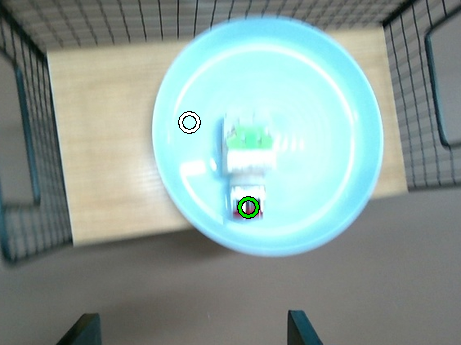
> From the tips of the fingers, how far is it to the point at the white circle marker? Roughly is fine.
6 inches.
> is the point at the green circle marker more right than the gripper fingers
Yes.
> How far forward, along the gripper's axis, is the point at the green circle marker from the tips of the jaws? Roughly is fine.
3 inches.
